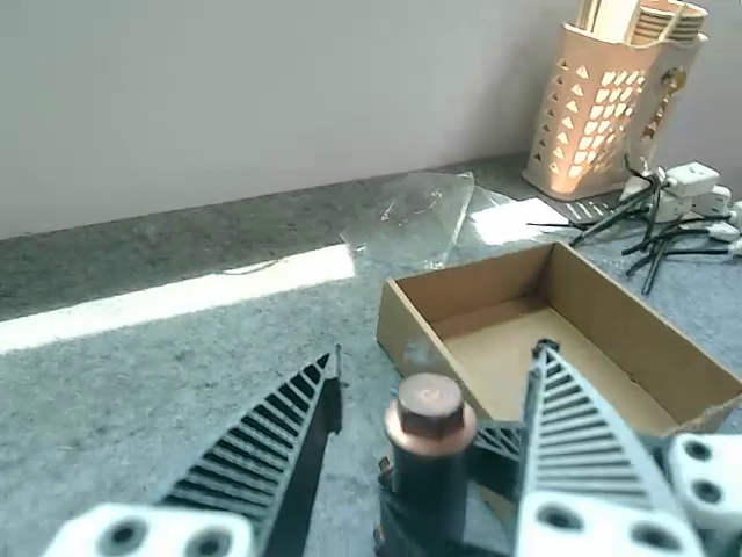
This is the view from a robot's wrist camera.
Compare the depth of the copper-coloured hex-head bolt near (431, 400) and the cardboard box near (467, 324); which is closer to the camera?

copper-coloured hex-head bolt

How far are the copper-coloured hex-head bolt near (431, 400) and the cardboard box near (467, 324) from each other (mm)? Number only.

271

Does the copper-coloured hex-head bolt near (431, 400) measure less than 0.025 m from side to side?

Yes

